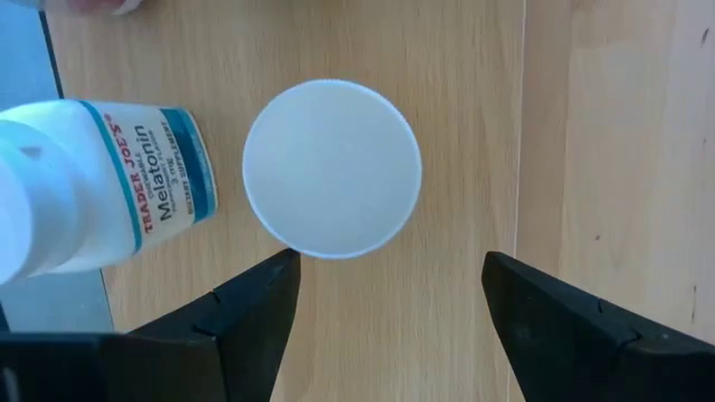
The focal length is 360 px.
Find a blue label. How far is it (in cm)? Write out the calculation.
Pixel: (158, 170)
Endpoints: (134, 105), (181, 230)
Size in the image = sqrt((181 - 134)^2 + (230 - 105)^2) = 134 px
True size: about 4.8 cm
Depth = focal length * true size / size in the image = 360 * 4.8 / 134 = 12.9 cm
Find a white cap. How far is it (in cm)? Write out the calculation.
Pixel: (333, 168)
Endpoints: (242, 169), (421, 169)
Size in the image = 421 - 242 = 179 px
True size: about 4.8 cm
Depth = focal length * true size / size in the image = 360 * 4.8 / 179 = 9.7 cm
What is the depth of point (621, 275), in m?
0.203
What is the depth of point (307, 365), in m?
0.184
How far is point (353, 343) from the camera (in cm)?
18.0
